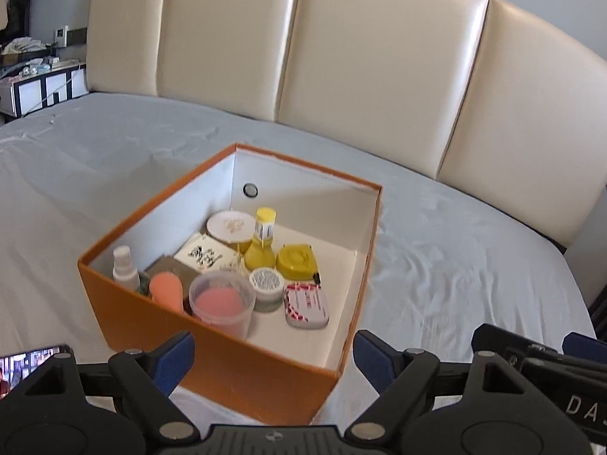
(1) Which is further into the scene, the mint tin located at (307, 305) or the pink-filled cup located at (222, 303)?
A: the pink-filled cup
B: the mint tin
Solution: B
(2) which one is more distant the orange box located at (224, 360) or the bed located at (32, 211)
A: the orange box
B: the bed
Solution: B
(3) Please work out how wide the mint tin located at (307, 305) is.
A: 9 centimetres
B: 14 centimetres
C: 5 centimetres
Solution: C
